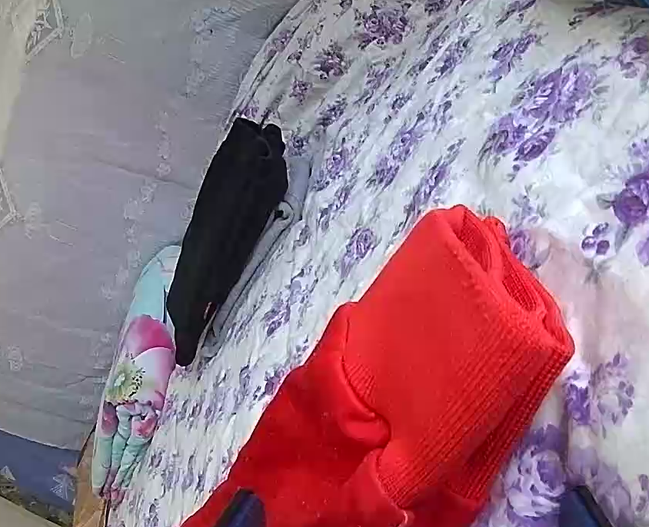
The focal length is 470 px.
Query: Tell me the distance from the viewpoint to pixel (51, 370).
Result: 119.6 cm or so.
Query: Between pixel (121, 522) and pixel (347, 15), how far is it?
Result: Close to 92.2 cm.
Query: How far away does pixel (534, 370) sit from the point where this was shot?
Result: It's roughly 8.7 cm from the lens.
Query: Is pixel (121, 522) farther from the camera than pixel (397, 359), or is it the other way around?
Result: I'd go with pixel (121, 522).
